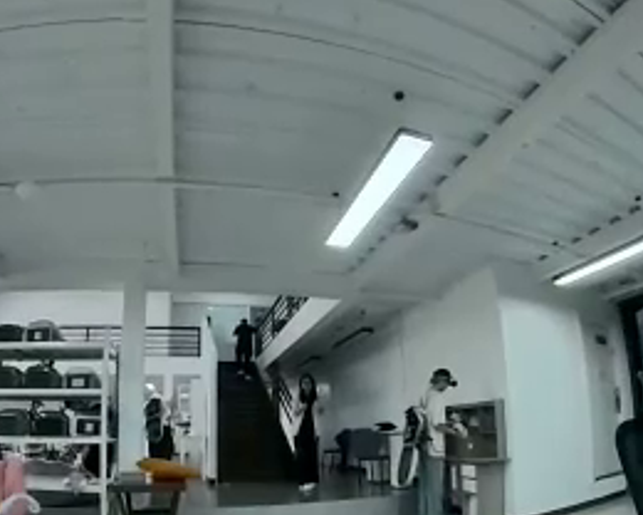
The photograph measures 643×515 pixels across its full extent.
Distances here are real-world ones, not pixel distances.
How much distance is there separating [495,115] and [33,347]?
3844 millimetres

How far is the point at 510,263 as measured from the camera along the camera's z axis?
13.765 ft

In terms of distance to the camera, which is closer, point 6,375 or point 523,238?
point 6,375

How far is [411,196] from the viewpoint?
314.7 cm

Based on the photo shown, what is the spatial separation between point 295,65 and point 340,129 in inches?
21.86

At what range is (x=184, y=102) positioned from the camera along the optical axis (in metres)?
2.110

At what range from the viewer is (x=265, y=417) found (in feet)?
16.333

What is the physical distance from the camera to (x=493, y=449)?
3326mm

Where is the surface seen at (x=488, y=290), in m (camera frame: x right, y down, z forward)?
(1.801, 0.289, 4.024)

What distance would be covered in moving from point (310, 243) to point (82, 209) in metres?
2.048

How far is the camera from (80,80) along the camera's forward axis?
70.93 inches

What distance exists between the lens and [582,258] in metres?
3.816

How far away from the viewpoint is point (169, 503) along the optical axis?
8.782ft

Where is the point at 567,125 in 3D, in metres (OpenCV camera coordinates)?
(1.606, -0.951, 2.412)

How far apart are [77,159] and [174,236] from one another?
0.977 m

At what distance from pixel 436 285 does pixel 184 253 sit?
2.956 meters

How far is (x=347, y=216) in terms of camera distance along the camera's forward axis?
263.0 cm

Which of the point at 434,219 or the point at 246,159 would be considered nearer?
the point at 246,159

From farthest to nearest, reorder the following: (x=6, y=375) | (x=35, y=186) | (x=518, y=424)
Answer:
(x=518, y=424) > (x=6, y=375) > (x=35, y=186)

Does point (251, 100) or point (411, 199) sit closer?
point (251, 100)

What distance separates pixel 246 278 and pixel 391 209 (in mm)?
1688

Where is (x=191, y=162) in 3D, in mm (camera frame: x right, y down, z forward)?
(-855, -680, 2551)

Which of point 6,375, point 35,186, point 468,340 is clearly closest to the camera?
point 35,186
